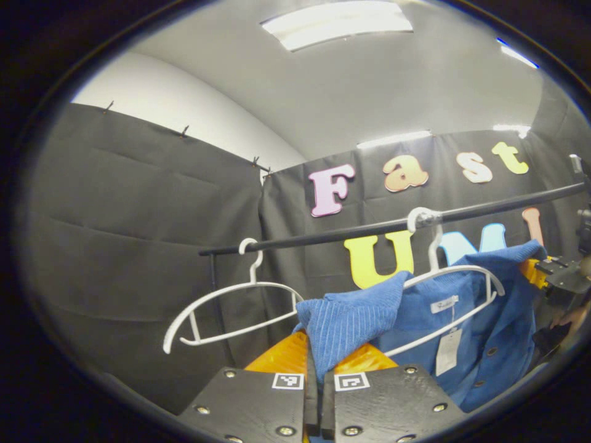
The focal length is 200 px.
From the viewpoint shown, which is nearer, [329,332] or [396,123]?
[329,332]

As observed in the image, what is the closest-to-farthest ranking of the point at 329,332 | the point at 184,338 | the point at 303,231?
the point at 329,332, the point at 184,338, the point at 303,231

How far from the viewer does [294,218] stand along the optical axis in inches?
45.08

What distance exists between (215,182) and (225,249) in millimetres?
816

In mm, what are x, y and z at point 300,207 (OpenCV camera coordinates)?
(30, -93, 1158)

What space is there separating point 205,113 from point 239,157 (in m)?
0.694

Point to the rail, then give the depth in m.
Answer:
(388, 226), 0.247 m

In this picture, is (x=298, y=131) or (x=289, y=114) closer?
(x=289, y=114)

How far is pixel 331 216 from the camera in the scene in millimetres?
1044

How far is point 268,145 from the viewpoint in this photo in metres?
2.129

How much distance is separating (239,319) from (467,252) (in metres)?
1.132

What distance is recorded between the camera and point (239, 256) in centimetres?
106.3

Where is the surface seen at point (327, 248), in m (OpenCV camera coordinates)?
(0.162, 0.154, 0.976)

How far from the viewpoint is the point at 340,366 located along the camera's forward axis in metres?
0.073

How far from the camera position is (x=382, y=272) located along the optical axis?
77.5cm

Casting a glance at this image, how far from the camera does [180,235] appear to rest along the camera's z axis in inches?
32.58

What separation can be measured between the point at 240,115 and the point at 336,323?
7.446 ft

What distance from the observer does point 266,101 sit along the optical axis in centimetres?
183.9
